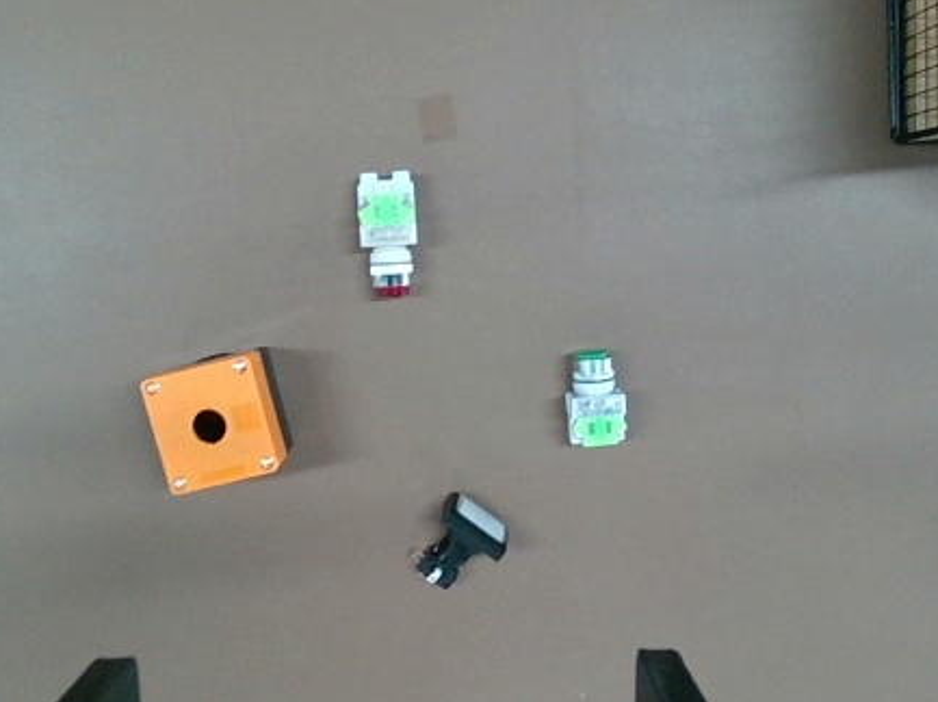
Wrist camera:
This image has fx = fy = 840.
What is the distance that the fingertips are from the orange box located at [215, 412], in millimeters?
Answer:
401
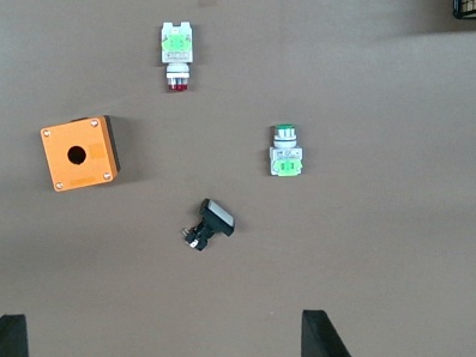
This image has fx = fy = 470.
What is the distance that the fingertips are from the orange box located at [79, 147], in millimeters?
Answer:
412
